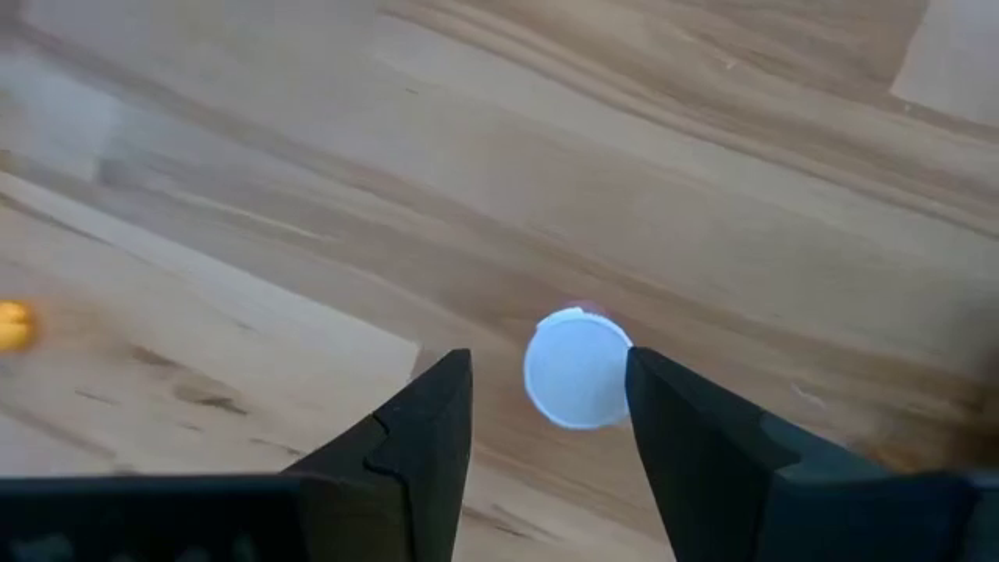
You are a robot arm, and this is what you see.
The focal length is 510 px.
How far should the end effector advance along its axis to be level with the white-capped bottle near <578, 370> in meters? Tell me briefly. 0.011 meters along the approach axis.
on the wrist cam picture how far up or down is the white-capped bottle near <578, 370> from where the fingers aim
(in meters) Answer in a sentence. It's 0.008 meters down.
